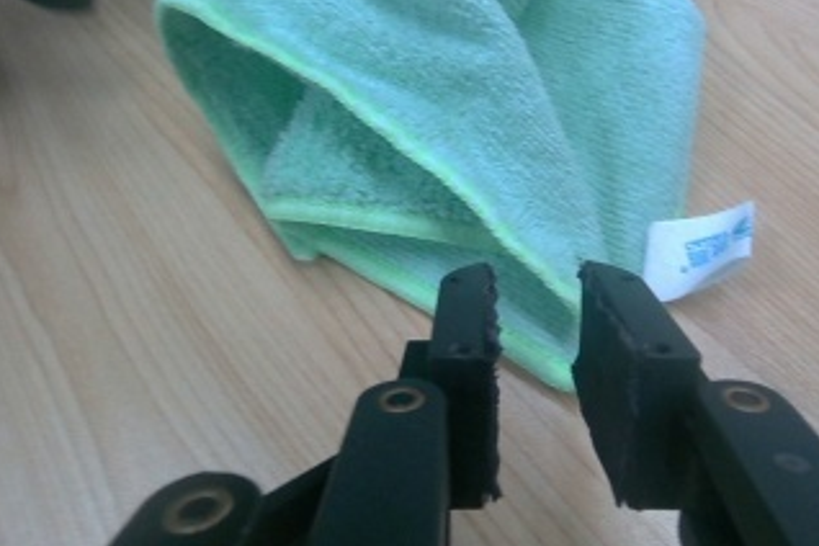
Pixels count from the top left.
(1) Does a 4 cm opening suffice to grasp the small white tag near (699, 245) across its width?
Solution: yes
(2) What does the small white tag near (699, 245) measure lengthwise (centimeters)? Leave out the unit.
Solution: 3
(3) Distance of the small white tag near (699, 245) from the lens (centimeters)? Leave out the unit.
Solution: 15
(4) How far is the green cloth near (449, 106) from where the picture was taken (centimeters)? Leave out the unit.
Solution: 14
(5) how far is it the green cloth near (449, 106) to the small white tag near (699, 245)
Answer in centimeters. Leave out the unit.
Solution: 7
